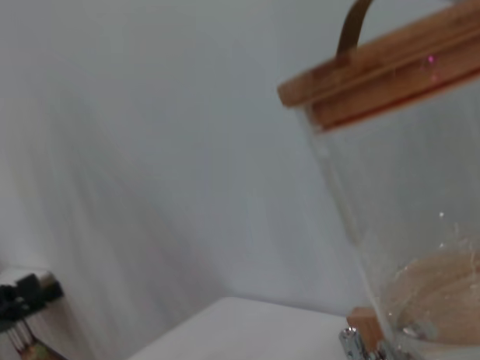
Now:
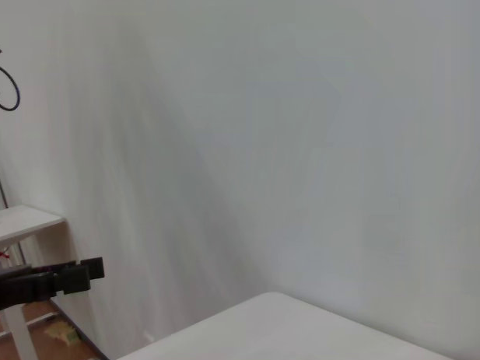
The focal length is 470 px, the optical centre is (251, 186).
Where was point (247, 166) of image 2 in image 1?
[181, 194]
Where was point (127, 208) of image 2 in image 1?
[100, 251]
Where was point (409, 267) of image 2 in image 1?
[311, 253]
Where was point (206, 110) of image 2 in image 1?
[140, 153]
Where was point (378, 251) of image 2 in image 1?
[288, 245]
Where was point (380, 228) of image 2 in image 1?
[284, 225]
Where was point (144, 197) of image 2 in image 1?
[111, 238]
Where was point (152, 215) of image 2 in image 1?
[121, 253]
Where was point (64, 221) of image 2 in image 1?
[53, 277]
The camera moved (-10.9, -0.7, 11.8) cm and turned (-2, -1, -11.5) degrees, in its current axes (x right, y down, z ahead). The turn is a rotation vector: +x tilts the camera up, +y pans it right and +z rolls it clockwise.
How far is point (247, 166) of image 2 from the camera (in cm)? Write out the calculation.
In image 1: (181, 194)
Lens distortion: small
With the camera's turn undone = (181, 194) rotated by (2, 1, 11.5) degrees = (191, 164)
Disparity in x = 191 - 247 = -56 px
Pixels from centre = 191 - 251 = -60 px
Depth = (focal length * move right - pixels from centre * move ahead) / disparity = (470 * (-10.9) - (-60) * 11.8) / (-56) = (-5123 - (-708)) / (-56) = -4415 / (-56) = 78.8 cm
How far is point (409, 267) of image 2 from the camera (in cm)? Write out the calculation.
In image 1: (311, 253)
Lens distortion: small
With the camera's turn undone = (311, 253) rotated by (2, 1, 11.5) degrees = (306, 248)
Disparity in x = 306 - 409 = -103 px
Pixels from centre = 306 - 251 = 55 px
Depth = (focal length * move right - pixels from centre * move ahead) / disparity = (470 * (-10.9) - 55 * 11.8) / (-103) = (-5123 - 649) / (-103) = -5772 / (-103) = 56.0 cm
